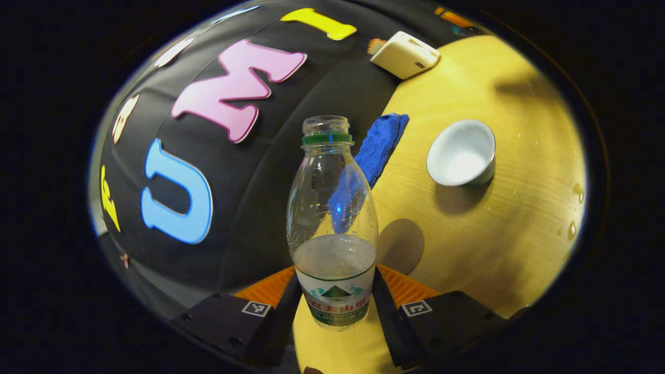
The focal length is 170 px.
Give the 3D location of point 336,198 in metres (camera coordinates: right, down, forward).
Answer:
(0.002, 0.005, 0.087)

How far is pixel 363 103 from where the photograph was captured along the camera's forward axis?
16.89 inches

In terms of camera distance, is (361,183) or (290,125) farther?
(290,125)

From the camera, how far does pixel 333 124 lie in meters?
0.088

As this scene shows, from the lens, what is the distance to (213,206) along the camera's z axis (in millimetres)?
379

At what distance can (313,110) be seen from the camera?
0.392m

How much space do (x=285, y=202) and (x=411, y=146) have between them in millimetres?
364

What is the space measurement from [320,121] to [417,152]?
0.271 meters

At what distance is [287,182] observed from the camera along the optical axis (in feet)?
1.440

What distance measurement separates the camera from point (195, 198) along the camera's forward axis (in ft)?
1.145

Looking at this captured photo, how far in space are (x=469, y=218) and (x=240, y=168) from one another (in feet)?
1.562

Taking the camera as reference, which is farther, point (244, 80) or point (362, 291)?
point (244, 80)

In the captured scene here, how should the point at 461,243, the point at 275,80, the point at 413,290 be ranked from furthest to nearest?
the point at 275,80 → the point at 461,243 → the point at 413,290

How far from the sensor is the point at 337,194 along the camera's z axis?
0.087m

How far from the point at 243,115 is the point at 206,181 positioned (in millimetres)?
217

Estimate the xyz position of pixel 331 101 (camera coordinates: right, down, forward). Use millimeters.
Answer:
(-2, -277, 398)

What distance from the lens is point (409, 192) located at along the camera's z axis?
0.269m
